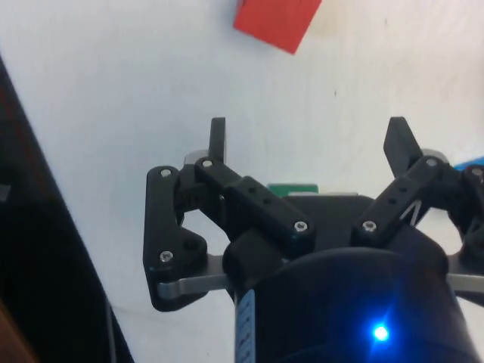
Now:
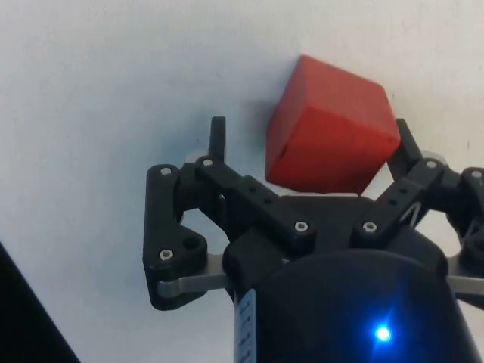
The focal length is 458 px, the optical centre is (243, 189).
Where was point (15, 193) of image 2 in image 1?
[41, 63]
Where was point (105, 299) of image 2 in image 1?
[107, 171]
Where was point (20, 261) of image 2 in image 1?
[40, 131]
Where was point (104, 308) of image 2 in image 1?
[106, 182]
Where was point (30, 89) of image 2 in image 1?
out of view
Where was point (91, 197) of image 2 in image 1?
[100, 68]
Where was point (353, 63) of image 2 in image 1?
out of view
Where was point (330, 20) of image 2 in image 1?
out of view
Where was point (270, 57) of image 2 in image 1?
out of view
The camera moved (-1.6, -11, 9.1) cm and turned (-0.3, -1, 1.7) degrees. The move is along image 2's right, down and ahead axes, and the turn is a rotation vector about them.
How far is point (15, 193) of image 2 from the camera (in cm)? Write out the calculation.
Same point in image 1: (41, 63)
Lens distortion: small
Corrected for the turn = (41, 63) rotated by (0.3, 1, -1.7) degrees = (47, 67)
Disparity in y = 67 − 193 = -126 px
Pixels from centre = 67 − 189 = -122 px
Depth = (focal length × move down − pixels from centre × move ahead) / disparity = (458 × (-11) − (-122) × 9.1) / (-126) = (-5038 − (-1110.2)) / (-126) = -3927.8 / (-126) = 31.2 cm
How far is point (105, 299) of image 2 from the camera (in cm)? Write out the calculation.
Same point in image 1: (107, 171)
Lens distortion: small
Corrected for the turn = (107, 171) rotated by (0.3, 1, -1.7) degrees = (115, 173)
Disparity in y = 173 − 299 = -126 px
Pixels from centre = 173 − 189 = -16 px
Depth = (focal length × move down − pixels from centre × move ahead) / disparity = (458 × (-11) − (-16) × 9.1) / (-126) = (-5038 − (-145.6)) / (-126) = -4892.4 / (-126) = 38.8 cm
